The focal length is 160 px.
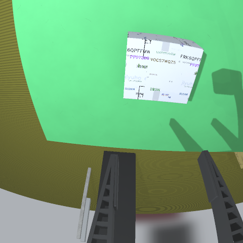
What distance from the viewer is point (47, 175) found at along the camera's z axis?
2409mm

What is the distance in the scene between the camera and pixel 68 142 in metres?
0.376

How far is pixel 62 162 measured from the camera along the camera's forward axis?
202.8 centimetres

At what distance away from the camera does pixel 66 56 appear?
0.227 meters

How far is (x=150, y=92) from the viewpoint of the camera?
0.216 m

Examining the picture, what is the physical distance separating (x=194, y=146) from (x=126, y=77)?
27.3cm

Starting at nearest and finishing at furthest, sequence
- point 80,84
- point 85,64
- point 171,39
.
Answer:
point 171,39 → point 85,64 → point 80,84

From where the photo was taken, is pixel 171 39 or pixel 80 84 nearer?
pixel 171 39

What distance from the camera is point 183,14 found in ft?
0.571

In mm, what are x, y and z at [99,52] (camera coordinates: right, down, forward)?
(-33, -106, 223)

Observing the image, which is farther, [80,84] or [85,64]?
[80,84]

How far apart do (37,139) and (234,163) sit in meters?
2.799

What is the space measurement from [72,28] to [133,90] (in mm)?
130

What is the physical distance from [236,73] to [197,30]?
11.5 cm

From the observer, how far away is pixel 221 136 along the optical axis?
1.112 feet

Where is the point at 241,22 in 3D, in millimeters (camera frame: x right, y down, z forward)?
(188, -157, 161)

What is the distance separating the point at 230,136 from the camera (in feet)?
1.101
